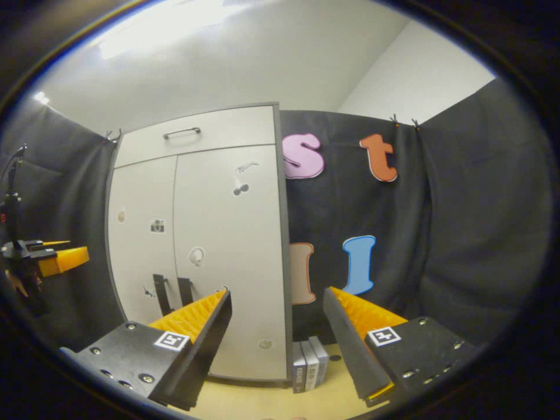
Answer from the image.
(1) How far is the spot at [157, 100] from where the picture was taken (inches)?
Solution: Approximately 53.4 inches.
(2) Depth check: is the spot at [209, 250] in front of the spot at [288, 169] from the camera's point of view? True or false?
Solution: true
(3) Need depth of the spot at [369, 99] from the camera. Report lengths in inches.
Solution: About 57.5 inches from the camera.
